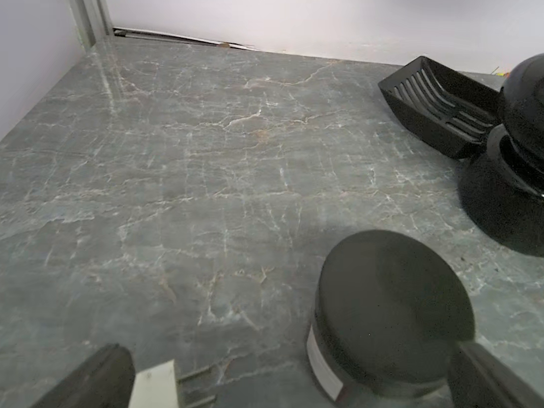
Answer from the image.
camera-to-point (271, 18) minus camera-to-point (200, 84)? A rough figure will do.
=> ~6 cm
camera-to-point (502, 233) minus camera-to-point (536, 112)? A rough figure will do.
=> ~5 cm
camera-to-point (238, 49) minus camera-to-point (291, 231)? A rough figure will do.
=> ~17 cm
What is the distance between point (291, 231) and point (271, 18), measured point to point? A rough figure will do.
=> ~30 cm
